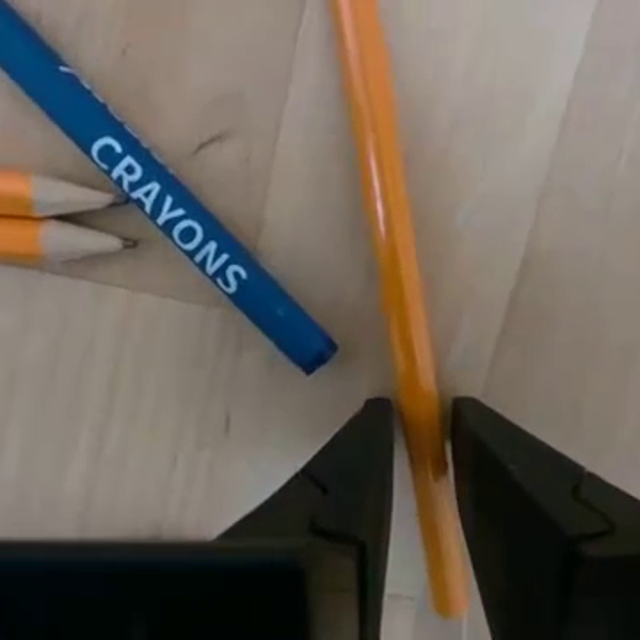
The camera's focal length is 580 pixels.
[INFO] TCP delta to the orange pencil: left 0.6 cm, up 3.1 cm and back 0.4 cm
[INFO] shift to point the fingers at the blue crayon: left 4.4 cm and up 4.4 cm
